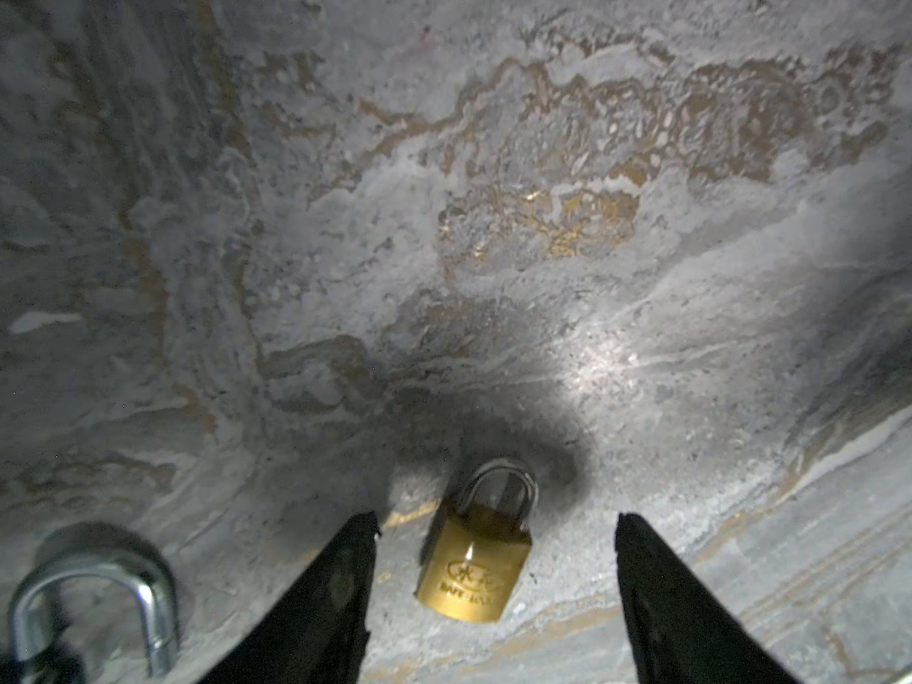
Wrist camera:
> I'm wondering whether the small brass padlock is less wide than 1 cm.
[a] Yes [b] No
[b]
